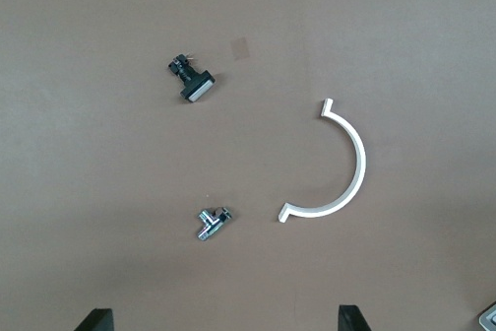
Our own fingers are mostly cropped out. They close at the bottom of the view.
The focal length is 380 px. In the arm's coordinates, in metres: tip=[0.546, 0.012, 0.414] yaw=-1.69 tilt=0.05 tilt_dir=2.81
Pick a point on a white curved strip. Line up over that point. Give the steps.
White curved strip: pixel (289, 209)
Where the gripper would land: (248, 175)
Gap right in the image ≈ 0.061 m
Gap up in the image ≈ -0.050 m
Image right, in the arm's axes = (cos(yaw), sin(yaw)) = (cos(-1.69), sin(-1.69)) = (-0.119, -0.993)
Image up, in the arm's axes = (-sin(yaw), cos(yaw)) = (0.993, -0.119)
Move = gap right × image right + gap up × image up = 0.061 × (-0.119, -0.993) + (-0.050) × (0.993, -0.119) = (-0.057, -0.055) m
Goal = tip + move = (0.546, 0.012) + (-0.057, -0.055) = (0.489, -0.043) m
Length of the move = √((-0.057)² + (-0.055)²) = 0.079 m
Lined up already (within 0.02 m)? 0.079 ≥ 0.02, so no
